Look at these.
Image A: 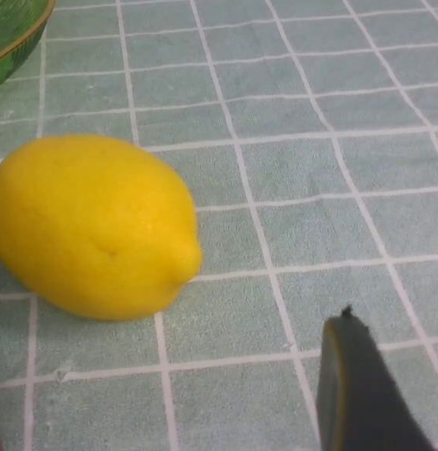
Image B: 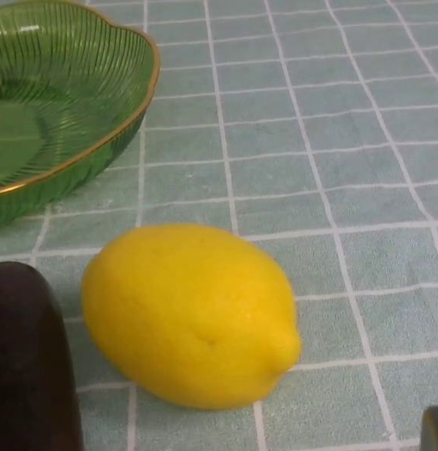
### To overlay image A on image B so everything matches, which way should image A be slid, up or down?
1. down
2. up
1. down

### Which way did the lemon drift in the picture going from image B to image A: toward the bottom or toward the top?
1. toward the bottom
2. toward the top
2. toward the top

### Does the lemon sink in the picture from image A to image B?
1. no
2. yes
2. yes

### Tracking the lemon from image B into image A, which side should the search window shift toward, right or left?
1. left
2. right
1. left

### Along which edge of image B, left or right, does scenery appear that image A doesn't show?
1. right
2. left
2. left

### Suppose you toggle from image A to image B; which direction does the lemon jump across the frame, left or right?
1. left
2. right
2. right

